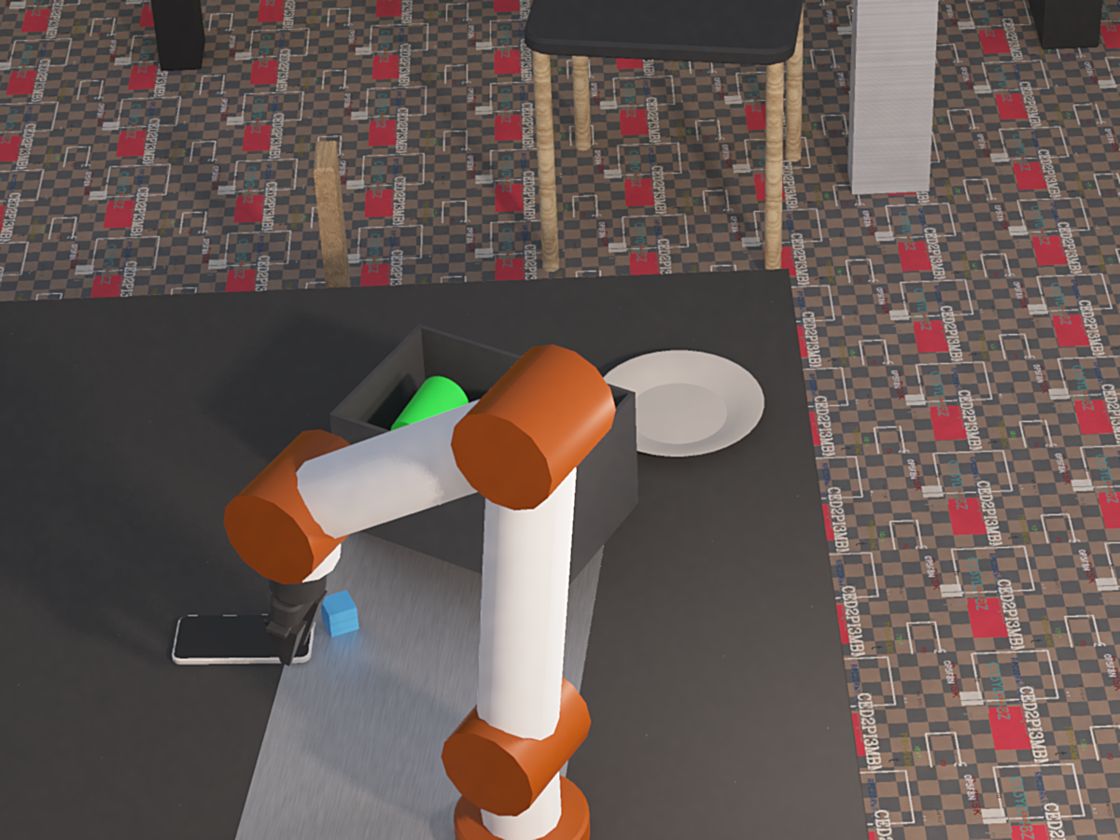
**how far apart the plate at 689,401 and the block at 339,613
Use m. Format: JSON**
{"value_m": 0.6}

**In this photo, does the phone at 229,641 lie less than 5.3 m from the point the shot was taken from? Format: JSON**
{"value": true}

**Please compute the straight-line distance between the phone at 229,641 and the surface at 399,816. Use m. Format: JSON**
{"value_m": 0.3}

